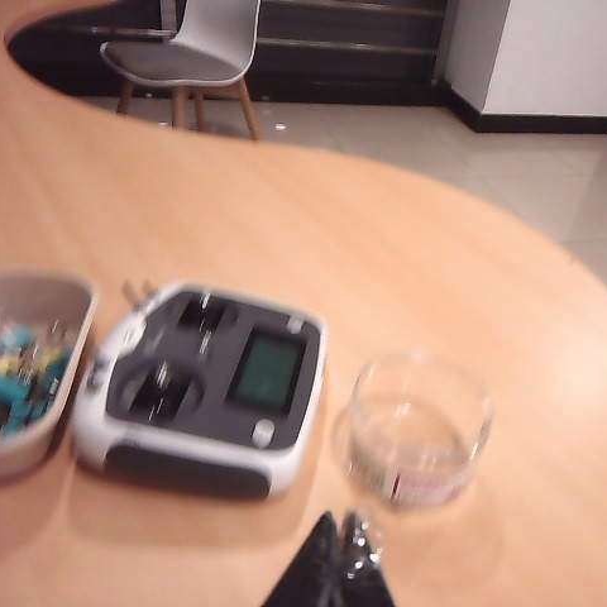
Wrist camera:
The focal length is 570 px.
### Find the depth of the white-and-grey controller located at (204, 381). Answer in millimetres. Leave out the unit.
387

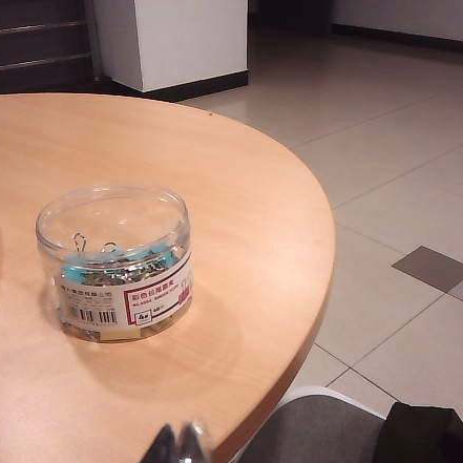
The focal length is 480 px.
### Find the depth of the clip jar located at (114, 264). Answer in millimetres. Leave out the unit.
280

